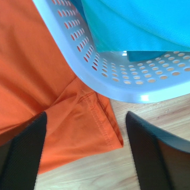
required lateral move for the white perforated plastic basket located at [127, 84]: right
